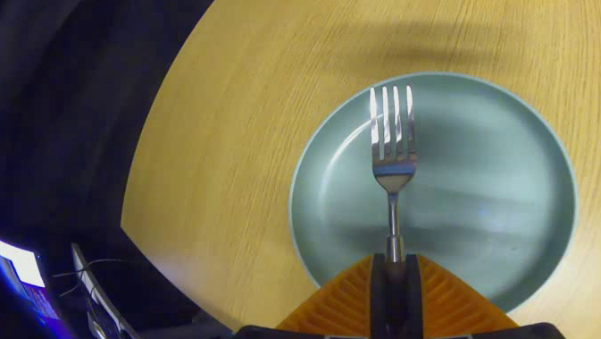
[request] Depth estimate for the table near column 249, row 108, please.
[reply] 12in
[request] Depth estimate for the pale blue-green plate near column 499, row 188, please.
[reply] 6in
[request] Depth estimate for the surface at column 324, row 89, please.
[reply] 11in
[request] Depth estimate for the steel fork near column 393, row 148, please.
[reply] 6in
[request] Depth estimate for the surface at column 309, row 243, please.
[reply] 9in
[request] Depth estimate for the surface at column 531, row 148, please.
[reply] 6in
